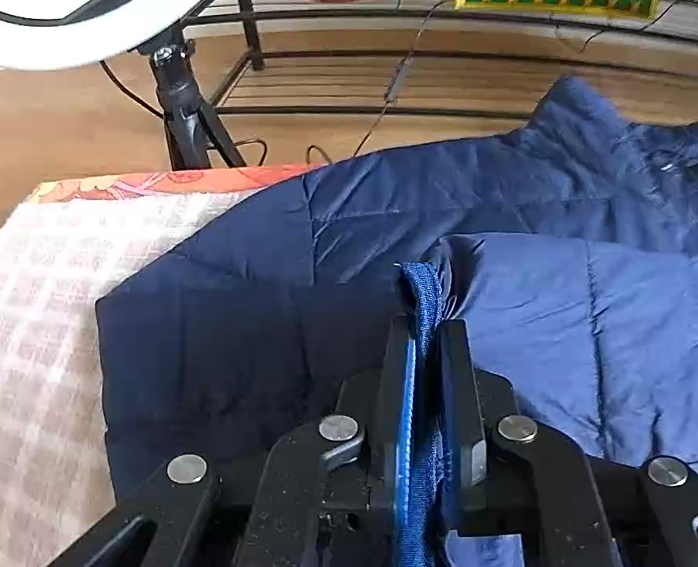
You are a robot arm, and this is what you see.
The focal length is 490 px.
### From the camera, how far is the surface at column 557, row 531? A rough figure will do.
2 inches.

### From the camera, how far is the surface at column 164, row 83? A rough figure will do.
12 inches.

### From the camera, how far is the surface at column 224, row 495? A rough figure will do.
3 inches.

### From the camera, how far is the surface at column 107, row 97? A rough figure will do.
43 inches.

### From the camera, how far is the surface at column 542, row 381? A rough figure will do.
7 inches.

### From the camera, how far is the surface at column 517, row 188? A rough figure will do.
9 inches.

